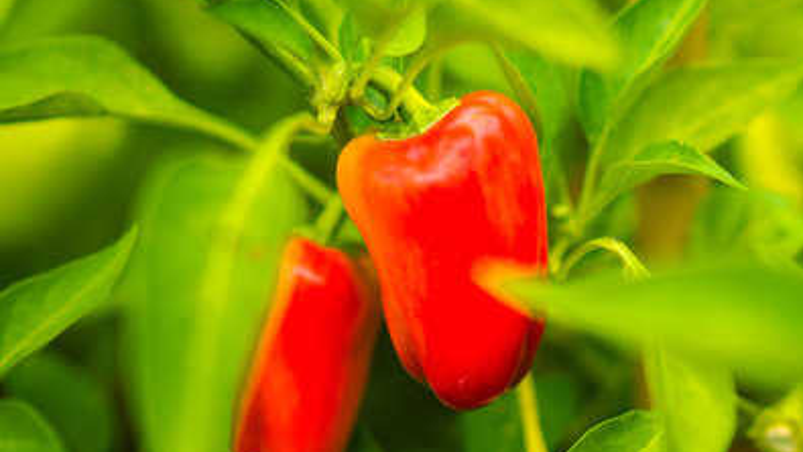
> What's the camera's distance to the green leaf located at [734, 322]? Measure in inches. Leave out the unit.
12.9
> Taking 10 inches as the threshold, is pixel [354, 161] beyond it from the camera?
Yes.
> what depth is the ripe red pepper located at [452, 239] at
Measure in inches. Leave out the unit.
17.0
> how about the green stem located at [251, 145], is it farther than 10 inches from the camera
Yes.
> Could you tell me how far apart the ripe red pepper located at [452, 239] and the green leaf located at [734, 322] really are? Measure in inches. Leave out the unit.
4.7
> Pixel [242, 227] vs pixel [9, 444], which is nearer the lens?
pixel [242, 227]
> What's the range from the camera to pixel [208, 312]? Measure in inches. Leave out the unit.
14.8
